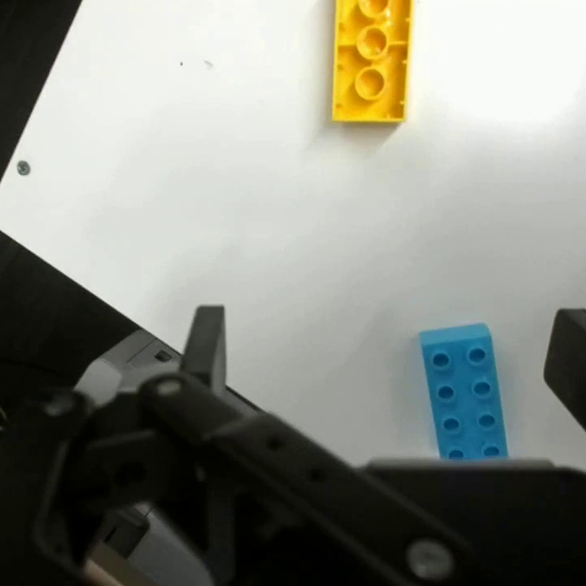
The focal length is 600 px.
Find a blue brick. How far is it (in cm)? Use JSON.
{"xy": [455, 347], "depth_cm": 27.3}
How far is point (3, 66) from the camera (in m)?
1.141
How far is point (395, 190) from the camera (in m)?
0.282
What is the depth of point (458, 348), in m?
0.272
